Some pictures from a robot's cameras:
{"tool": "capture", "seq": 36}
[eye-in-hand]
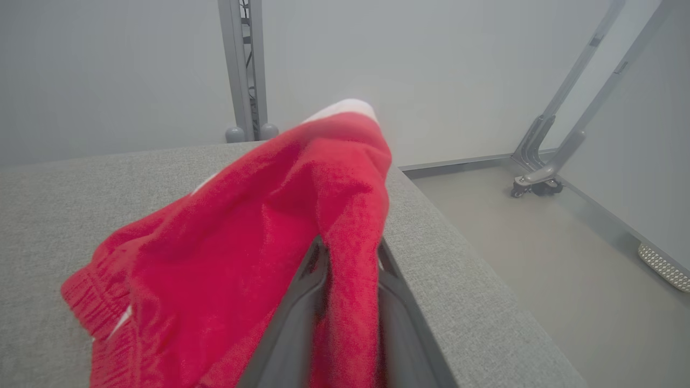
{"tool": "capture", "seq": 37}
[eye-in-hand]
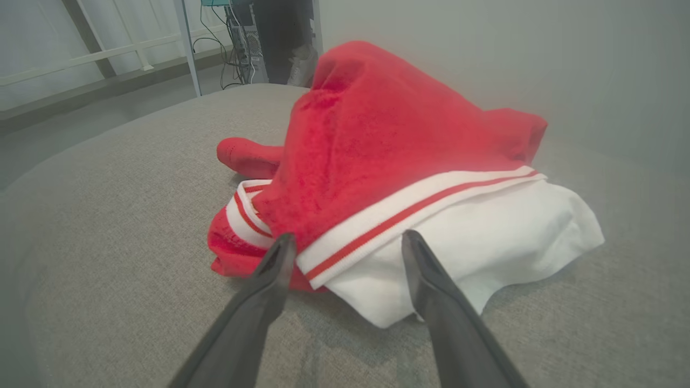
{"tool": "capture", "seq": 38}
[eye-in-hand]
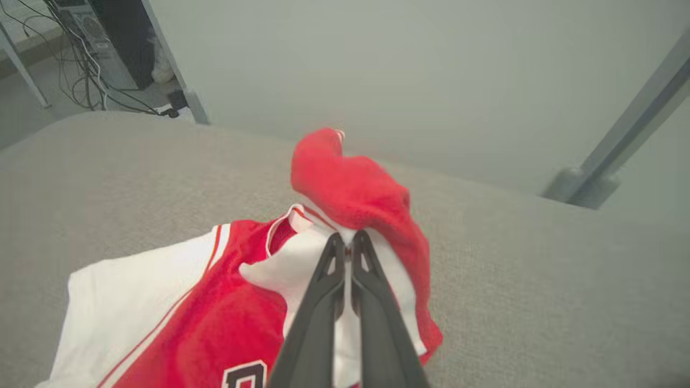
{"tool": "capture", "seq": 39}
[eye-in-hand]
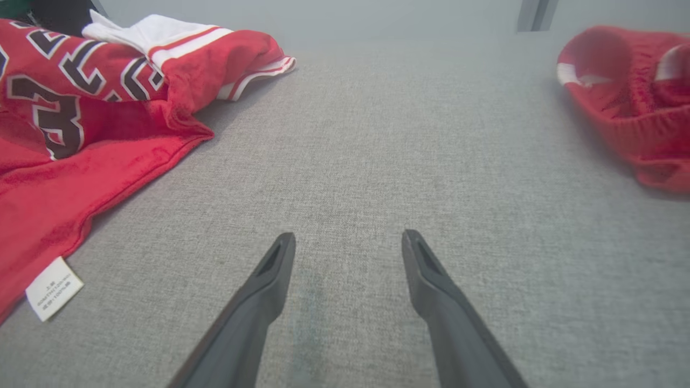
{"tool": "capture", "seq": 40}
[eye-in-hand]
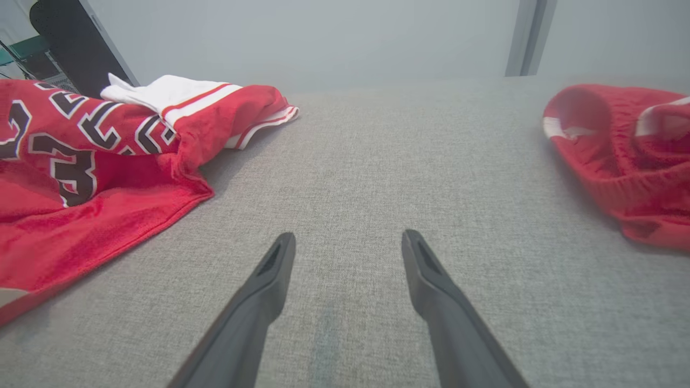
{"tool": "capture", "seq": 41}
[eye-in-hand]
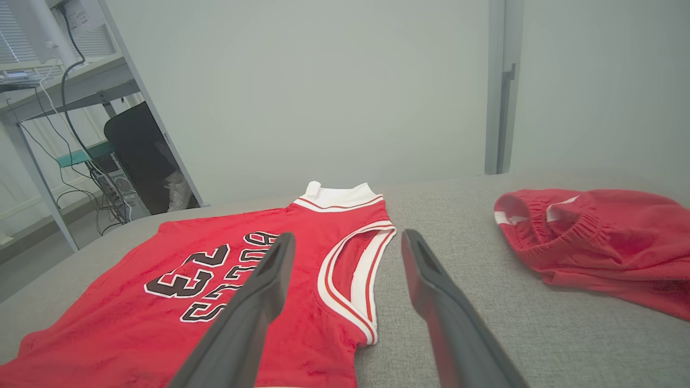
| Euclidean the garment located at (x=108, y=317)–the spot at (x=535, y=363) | 40.8 cm |
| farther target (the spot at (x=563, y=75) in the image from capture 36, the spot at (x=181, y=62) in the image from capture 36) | the spot at (x=563, y=75) in the image from capture 36 |
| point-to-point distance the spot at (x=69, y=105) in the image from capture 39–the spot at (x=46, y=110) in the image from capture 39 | 1.5 cm |
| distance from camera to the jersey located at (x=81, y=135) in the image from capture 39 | 19.6 cm |
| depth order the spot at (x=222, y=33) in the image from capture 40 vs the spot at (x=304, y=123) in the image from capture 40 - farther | the spot at (x=222, y=33) in the image from capture 40 |
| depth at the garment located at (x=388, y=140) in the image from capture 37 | 12.9 cm |
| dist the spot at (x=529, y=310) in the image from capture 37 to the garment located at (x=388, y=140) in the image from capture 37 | 12.3 cm |
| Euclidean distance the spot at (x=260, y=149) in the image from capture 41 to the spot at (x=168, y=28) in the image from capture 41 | 39.1 cm |
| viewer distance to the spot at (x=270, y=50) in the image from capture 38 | 56.1 cm |
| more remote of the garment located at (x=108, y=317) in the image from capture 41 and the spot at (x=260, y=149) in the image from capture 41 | the spot at (x=260, y=149) in the image from capture 41 |
